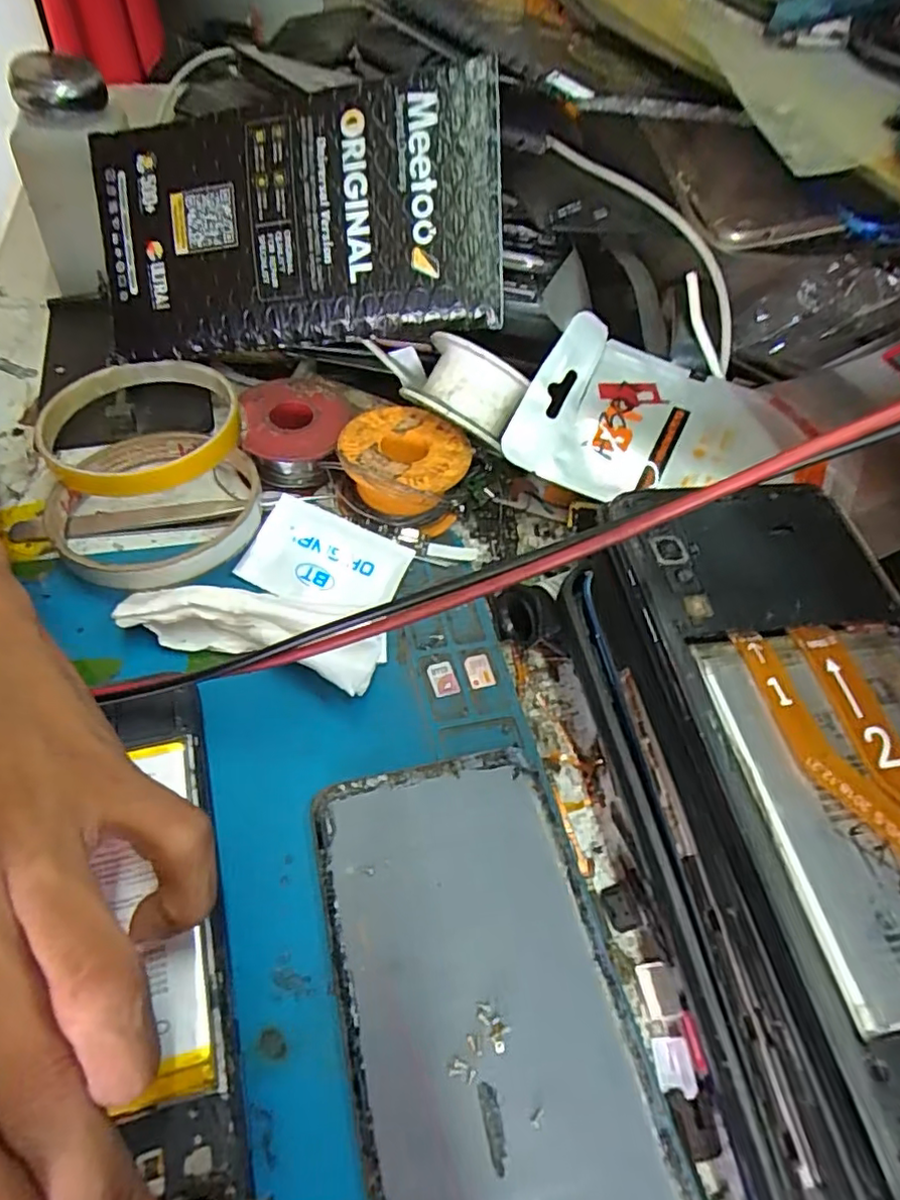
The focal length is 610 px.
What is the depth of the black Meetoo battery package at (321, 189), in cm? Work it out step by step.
Opposite edges: (99, 229), (502, 187)
Actual size: about 17.0 cm
Size in the image = sqrt((502 - 99)^2 + (229 - 187)^2) = 405 px
Distance = focal length * actual size / size in the image = 610 * 17.0 / 405 = 25.6 cm
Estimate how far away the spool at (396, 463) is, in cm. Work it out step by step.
Opposite edges: (339, 435), (461, 482)
Actual size: about 5.5 cm
Size in the image = sqrt((461 - 339)^2 + (482 - 435)^2) = 131 px
Distance = focal length * actual size / size in the image = 610 * 5.5 / 131 = 25.6 cm
